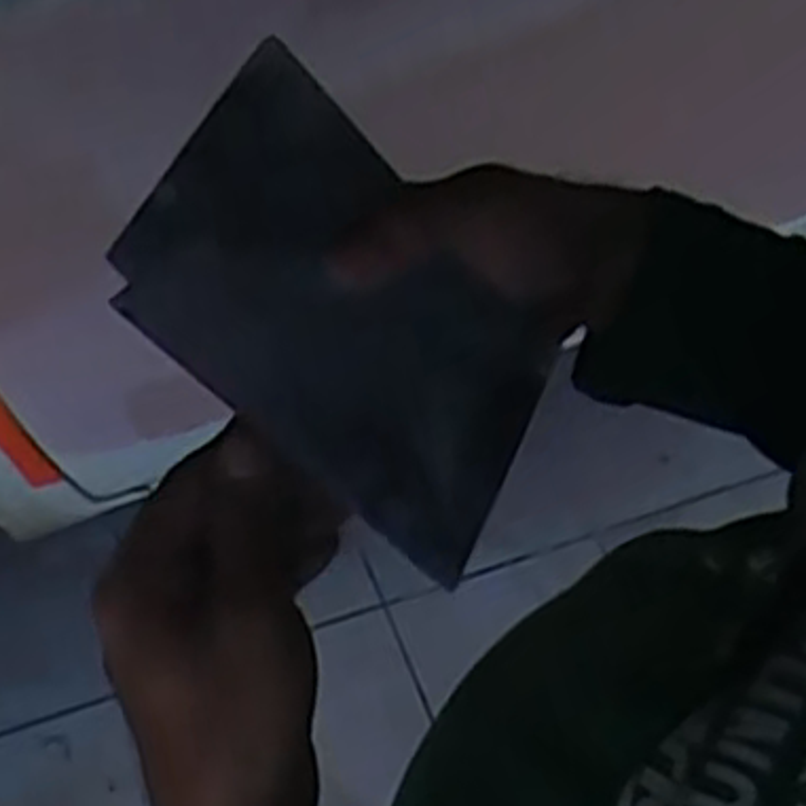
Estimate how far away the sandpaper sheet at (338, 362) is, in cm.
41.9
